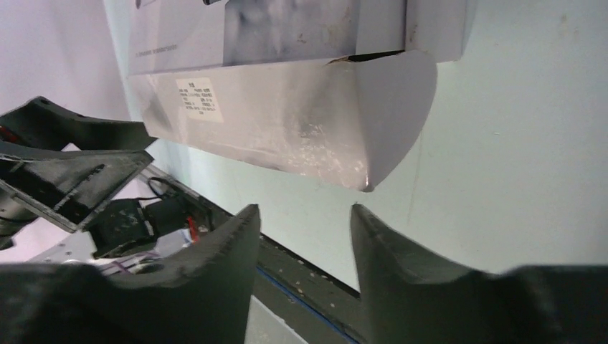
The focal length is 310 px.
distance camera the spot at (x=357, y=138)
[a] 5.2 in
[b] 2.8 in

a

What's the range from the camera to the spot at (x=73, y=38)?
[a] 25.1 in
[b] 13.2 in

a

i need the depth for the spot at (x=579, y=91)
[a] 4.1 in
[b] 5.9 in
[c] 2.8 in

b

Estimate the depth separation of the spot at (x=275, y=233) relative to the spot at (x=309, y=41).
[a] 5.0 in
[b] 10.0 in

b

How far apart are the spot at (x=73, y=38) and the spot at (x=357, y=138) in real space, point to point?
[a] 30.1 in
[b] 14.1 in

a

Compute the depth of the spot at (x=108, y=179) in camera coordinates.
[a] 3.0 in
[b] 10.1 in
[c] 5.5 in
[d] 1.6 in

b

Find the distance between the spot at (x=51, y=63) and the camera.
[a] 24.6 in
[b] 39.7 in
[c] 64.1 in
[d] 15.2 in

a

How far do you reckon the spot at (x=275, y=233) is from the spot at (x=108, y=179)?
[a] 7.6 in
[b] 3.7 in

a

